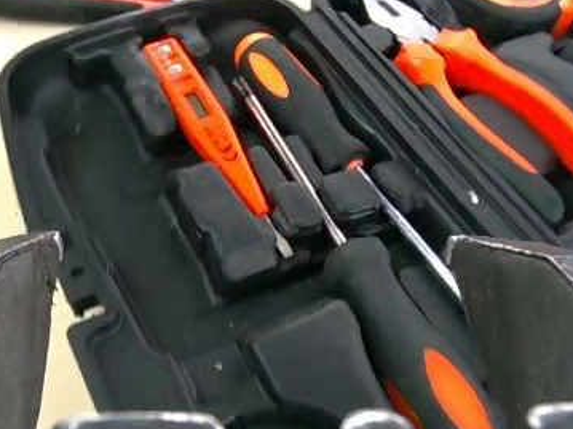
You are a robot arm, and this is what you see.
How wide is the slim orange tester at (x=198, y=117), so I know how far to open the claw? roughly 19 millimeters
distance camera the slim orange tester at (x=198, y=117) roughly 254 millimeters
